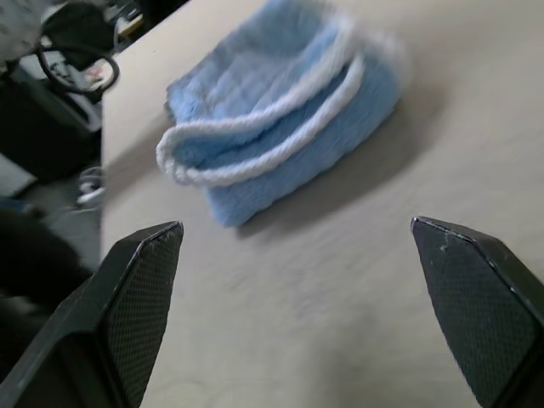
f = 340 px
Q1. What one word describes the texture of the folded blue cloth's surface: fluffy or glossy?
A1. Fluffy

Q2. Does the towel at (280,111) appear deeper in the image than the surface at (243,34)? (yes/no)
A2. no

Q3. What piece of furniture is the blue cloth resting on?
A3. Table

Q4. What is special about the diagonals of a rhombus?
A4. They cross each other at right angles.

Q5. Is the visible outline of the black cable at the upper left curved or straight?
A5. Curved

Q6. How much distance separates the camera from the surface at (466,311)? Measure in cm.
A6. 7.5 centimetres

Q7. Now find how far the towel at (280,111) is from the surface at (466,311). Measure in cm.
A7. 12.0 centimetres

